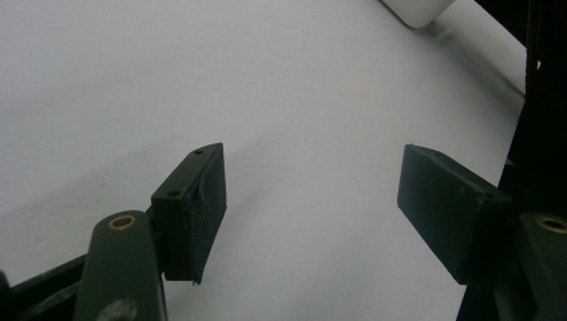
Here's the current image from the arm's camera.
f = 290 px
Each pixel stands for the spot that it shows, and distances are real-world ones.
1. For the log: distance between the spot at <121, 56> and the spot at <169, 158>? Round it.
About 3 inches apart.
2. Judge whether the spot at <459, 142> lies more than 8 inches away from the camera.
Yes
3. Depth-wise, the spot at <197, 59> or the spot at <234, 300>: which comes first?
the spot at <234, 300>
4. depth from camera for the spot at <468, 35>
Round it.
15 inches from the camera.
